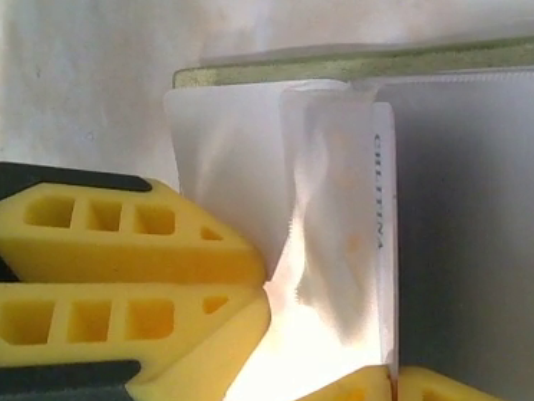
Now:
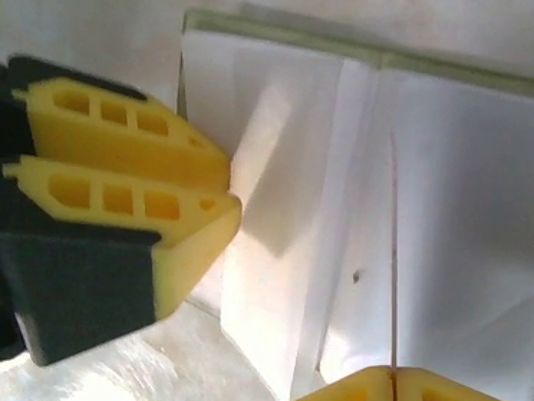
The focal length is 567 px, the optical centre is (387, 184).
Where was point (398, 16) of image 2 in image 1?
[410, 16]
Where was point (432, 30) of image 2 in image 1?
[457, 29]
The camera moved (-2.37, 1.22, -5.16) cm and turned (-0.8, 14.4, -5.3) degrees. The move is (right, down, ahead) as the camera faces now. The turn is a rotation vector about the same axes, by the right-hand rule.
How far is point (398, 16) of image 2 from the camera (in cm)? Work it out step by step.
Match in image 1: (410, 16)
Lens distortion: small
Without the rotation = (410, 16) rotated by (0.8, -14.4, 5.3) degrees = (282, 0)
Parallax in x = 282 - 398 = -116 px
Pixels from centre = 282 - 387 = -105 px
Depth = (focal length * move right - pixels from centre * move ahead) / parallax = (567 * (-2.37) - (-105) * (-5.16)) / (-116) = (-1343.79 - 541.8) / (-116) = -1885.59 / (-116) = 16.3 cm
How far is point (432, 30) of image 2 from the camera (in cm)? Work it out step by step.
Match in image 1: (457, 29)
Lens distortion: small
Without the rotation = (457, 29) rotated by (0.8, -14.4, 5.3) degrees = (328, 21)
Parallax in x = 328 - 432 = -104 px
Pixels from centre = 328 - 387 = -59 px
Depth = (focal length * move right - pixels from centre * move ahead) / parallax = (567 * (-2.37) - (-59) * (-5.16)) / (-104) = (-1343.79 - 304.44) / (-104) = -1648.23 / (-104) = 15.8 cm
